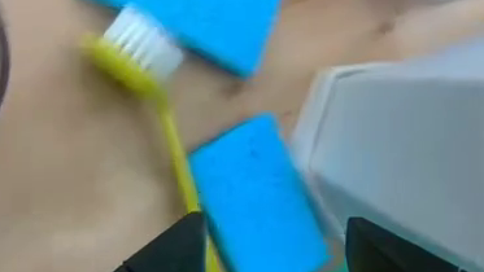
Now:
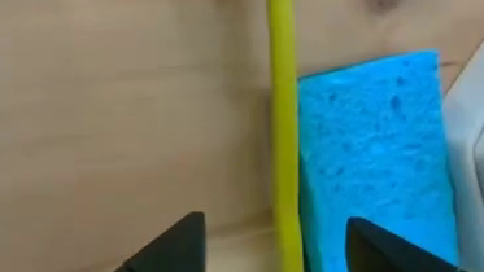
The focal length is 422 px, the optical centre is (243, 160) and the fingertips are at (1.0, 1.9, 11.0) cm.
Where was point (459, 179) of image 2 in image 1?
[307, 188]
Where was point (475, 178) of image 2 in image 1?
[316, 185]
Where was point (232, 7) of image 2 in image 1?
[138, 128]
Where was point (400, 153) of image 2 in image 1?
[264, 181]
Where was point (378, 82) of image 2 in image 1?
[239, 142]
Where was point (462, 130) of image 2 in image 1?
[301, 156]
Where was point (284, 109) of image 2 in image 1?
[183, 177]
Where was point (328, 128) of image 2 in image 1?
[215, 178]
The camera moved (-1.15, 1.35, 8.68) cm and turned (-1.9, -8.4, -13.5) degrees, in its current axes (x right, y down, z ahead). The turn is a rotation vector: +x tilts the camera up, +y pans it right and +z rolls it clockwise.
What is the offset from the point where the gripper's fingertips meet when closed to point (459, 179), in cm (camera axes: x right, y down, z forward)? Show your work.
Match in image 1: (307, 188)
Lens distortion: small
Without the rotation = (307, 188) rotated by (1.9, 8.4, 13.5) degrees = (364, 197)
Parallax in x = 364 - 459 = -95 px
Pixels from centre = 364 - 243 = 121 px
Depth = (focal length * move right - pixels from centre * move ahead) / parallax = (422 * (-1.15) - 121 * 8.68) / (-95) = (-485.3 - 1050.28) / (-95) = -1535.58 / (-95) = 16.2 cm
Right of the camera = (x - centre x) * depth / focal length = (459 - 243) * 16.2 / 422 = 8.3 cm
Down from the camera = (y - centre y) * depth / focal length = (179 - 160) * 16.2 / 422 = 0.7 cm
From the fingertips = (right, down, depth) - fingertips = (8.3, 0.7, 16.2) - (1.0, 1.9, 11.0) = (7.3, -1.2, 5.2) cm
Is that point where the fingertips would close? no
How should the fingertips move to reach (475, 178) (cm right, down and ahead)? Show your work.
Match in image 1: (316, 185)
Lens distortion: small
Without the rotation = (316, 185) rotated by (1.9, 8.4, 13.5) degrees = (374, 196)
Parallax in x = 374 - 475 = -101 px
Pixels from centre = 374 - 243 = 131 px
Depth = (focal length * move right - pixels from centre * move ahead) / parallax = (422 * (-1.15) - 131 * 8.68) / (-101) = (-485.3 - 1137.08) / (-101) = -1622.38 / (-101) = 16.1 cm
Right of the camera = (x - centre x) * depth / focal length = (475 - 243) * 16.1 / 422 = 8.9 cm
Down from the camera = (y - centre y) * depth / focal length = (178 - 160) * 16.1 / 422 = 0.7 cm
From the fingertips = (right, down, depth) - fingertips = (8.9, 0.7, 16.1) - (1.0, 1.9, 11.0) = (7.9, -1.2, 5.1) cm
Is that point where the fingertips would close? no
